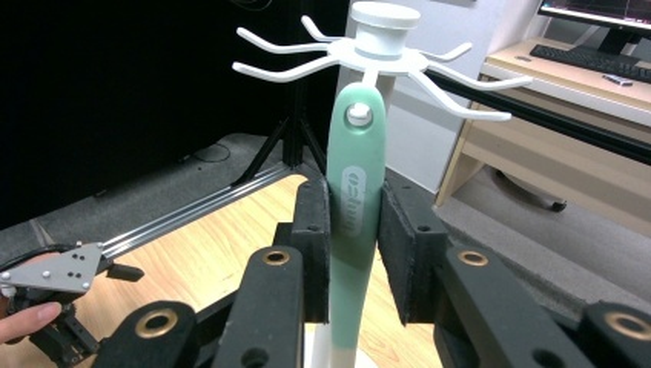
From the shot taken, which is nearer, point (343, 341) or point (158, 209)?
point (343, 341)

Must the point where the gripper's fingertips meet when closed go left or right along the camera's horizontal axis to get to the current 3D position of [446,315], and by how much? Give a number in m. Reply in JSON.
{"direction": "right", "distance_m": 0.017}

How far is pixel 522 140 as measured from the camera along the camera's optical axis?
1307 mm

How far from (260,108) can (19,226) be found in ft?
3.86

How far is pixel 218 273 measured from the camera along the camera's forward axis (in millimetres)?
536

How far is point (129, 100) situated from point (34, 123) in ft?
1.02

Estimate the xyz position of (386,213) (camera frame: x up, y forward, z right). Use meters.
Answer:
(-0.009, 0.095, 0.017)

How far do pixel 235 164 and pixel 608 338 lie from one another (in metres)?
1.83

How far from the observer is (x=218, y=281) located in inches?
20.63

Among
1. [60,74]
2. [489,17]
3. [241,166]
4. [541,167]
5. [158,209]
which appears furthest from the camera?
[241,166]

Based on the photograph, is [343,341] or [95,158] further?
[95,158]

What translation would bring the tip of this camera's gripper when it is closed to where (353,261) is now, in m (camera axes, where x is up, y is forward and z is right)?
(-0.021, 0.007, 0.002)

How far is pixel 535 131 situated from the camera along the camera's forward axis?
1.26m

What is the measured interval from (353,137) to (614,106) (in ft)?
4.34

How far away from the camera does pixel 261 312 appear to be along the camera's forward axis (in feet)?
0.18

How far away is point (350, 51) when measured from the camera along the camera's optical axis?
133mm

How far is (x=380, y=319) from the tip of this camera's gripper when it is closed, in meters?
0.44

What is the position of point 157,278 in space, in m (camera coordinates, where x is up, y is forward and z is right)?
(-0.148, 0.520, -0.262)

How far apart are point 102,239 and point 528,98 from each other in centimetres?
170.3

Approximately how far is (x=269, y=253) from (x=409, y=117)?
1.60 meters

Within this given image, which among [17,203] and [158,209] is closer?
[17,203]

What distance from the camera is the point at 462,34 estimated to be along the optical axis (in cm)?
127.8

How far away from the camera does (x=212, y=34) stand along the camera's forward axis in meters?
1.44

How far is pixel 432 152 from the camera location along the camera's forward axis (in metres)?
1.57

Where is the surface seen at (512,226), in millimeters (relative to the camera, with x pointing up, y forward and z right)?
(-209, 1627, 916)

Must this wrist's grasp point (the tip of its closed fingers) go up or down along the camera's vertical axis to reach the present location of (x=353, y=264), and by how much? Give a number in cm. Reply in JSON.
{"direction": "down", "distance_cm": 2.3}

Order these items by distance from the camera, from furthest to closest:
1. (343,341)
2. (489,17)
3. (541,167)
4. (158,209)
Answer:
(158,209) → (541,167) → (489,17) → (343,341)
